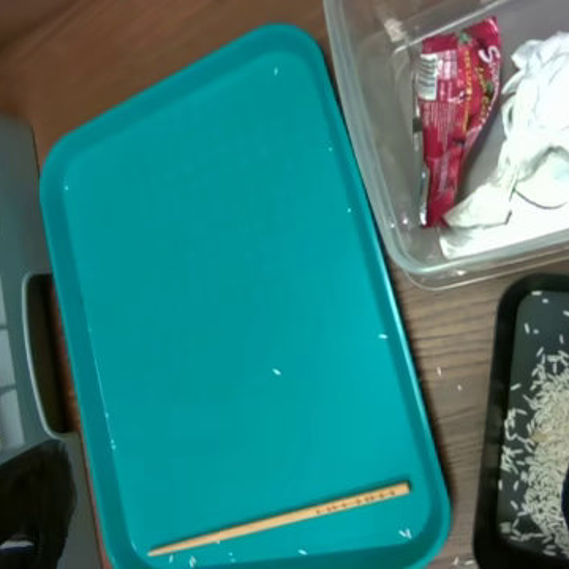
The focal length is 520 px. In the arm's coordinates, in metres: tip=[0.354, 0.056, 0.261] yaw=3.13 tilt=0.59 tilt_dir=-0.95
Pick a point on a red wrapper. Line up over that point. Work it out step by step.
Red wrapper: pixel (455, 109)
Where the gripper would land: (466, 349)
Error right in the picture: about -0.004 m
Error up in the picture: about 0.155 m
Picture right, in the arm's axes = (cos(yaw), sin(yaw)) = (cos(3.13), sin(3.13)) = (-1.000, 0.012)
Picture up, in the arm's axes = (-sin(yaw), cos(yaw)) = (-0.012, -1.000)
Move = error right * picture right + error up * picture up = -0.004 * (-1.000, 0.012) + 0.155 * (-0.012, -1.000) = (0.002, -0.155) m
New position = tip + move = (0.354, 0.056) + (0.002, -0.155) = (0.356, -0.099) m
Distance to move = sqrt(0.002^2 + (-0.155)^2) = 0.155 m
Lined up already (within 0.02 m)? 0.155 >= 0.02, so no
